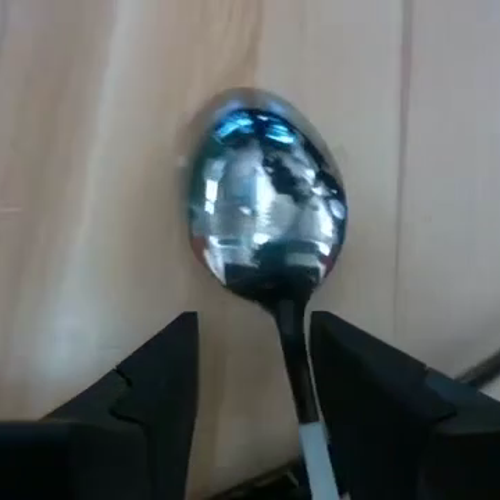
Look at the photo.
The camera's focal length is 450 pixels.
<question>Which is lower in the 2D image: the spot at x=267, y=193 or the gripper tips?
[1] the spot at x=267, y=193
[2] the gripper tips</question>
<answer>[2] the gripper tips</answer>
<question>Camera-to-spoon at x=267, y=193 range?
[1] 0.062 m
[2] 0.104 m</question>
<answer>[2] 0.104 m</answer>
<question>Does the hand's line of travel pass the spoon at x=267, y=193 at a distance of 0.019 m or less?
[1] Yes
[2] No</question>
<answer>[2] No</answer>
